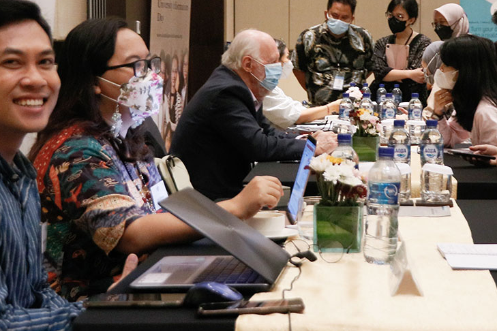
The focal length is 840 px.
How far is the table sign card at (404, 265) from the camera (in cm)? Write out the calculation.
Edge pixels: (401, 238), (414, 295)
True size ≈ 11.6 cm
Size in pixels = √((414 − 401)² + (295 − 238)²) = 58 px
Depth = focal length × true size / size in pixels = 840 × 11.6 / 58 = 168.0 cm
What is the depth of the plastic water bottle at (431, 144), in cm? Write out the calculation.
Edge pixels: (430, 119), (432, 163)
True size ≈ 17.1 cm
Size in pixels = √((432 − 430)² + (163 − 119)²) = 44 px
Depth = focal length × true size / size in pixels = 840 × 17.1 / 44 = 326.5 cm
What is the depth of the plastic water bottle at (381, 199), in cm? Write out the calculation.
Edge pixels: (387, 146), (378, 264)
True size ≈ 29.4 cm
Size in pixels = √((387 − 378)² + (264 − 146)²) = 118 px
Depth = focal length × true size / size in pixels = 840 × 29.4 / 118 = 209.3 cm
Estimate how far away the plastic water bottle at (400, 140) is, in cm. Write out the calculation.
Edge pixels: (400, 119), (398, 162)
True size ≈ 18.0 cm
Size in pixels = √((400 − 398)² + (162 − 119)²) = 43 px
Depth = focal length × true size / size in pixels = 840 × 18.0 / 43 = 351.6 cm
